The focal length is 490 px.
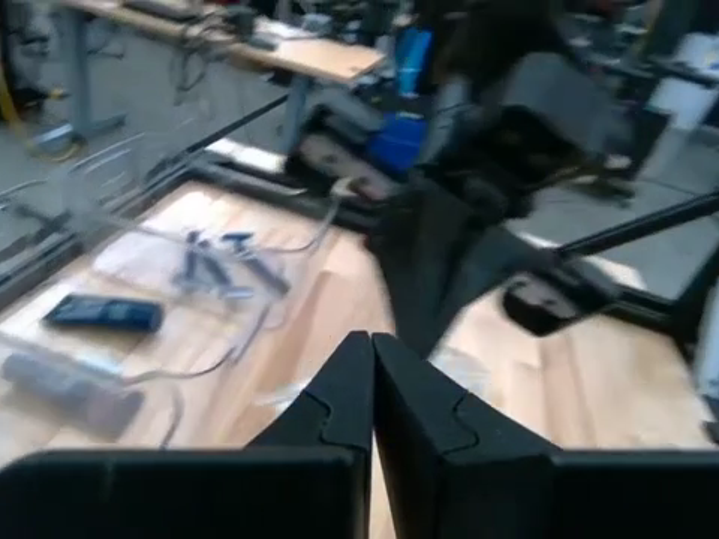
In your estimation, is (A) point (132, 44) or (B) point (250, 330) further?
(A) point (132, 44)

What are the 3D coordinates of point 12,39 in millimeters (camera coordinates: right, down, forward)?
(-1861, -1236, 2466)

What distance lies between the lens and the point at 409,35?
366.5cm

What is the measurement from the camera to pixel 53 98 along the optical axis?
112.23 inches

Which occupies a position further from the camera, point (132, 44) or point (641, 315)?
point (132, 44)

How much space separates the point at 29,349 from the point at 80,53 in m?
2.61

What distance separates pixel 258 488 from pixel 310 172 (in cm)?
22.7

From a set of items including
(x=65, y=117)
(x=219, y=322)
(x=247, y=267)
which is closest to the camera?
(x=219, y=322)

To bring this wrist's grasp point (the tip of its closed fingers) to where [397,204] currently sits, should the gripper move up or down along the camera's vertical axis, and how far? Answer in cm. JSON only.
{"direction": "up", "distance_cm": 5.1}

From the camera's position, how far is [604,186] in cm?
381.9

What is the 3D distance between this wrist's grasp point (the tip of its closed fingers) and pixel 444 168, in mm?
150

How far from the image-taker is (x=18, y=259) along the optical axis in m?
0.43

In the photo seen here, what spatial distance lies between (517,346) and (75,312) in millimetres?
474

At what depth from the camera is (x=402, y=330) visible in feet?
0.70

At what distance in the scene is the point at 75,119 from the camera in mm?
2554

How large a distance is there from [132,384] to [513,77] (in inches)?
14.21

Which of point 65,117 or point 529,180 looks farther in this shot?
point 65,117

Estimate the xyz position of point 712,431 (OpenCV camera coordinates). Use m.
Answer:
(0.373, 0.172, 0.533)

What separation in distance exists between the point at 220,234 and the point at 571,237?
2.83 m

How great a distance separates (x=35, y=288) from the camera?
0.46 meters

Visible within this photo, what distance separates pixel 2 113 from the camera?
2485 mm

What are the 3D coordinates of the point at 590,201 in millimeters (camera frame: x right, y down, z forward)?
(1678, -496, 3639)

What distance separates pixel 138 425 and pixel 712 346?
654mm

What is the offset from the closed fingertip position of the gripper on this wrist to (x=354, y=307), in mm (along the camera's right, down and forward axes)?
(-10, 24, 453)

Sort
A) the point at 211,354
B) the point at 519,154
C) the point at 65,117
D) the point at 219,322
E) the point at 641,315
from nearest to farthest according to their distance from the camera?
1. the point at 519,154
2. the point at 211,354
3. the point at 219,322
4. the point at 641,315
5. the point at 65,117

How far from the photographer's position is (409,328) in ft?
0.68

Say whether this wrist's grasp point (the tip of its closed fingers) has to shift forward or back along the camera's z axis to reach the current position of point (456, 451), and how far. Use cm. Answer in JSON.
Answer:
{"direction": "back", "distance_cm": 5.0}
